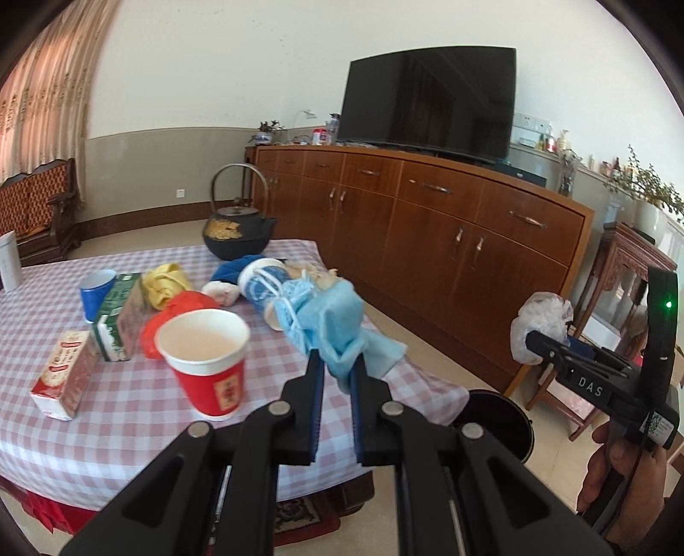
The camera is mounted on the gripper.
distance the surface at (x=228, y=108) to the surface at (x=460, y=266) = 260.1 centimetres
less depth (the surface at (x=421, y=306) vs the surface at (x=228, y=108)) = the surface at (x=421, y=306)
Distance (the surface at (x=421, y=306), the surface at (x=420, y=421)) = 108.3 centimetres
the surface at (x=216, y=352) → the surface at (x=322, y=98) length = 240.9 centimetres
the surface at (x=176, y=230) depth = 206.7 centimetres
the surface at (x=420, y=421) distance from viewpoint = 6.7 centimetres
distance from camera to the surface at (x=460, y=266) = 90.9 centimetres
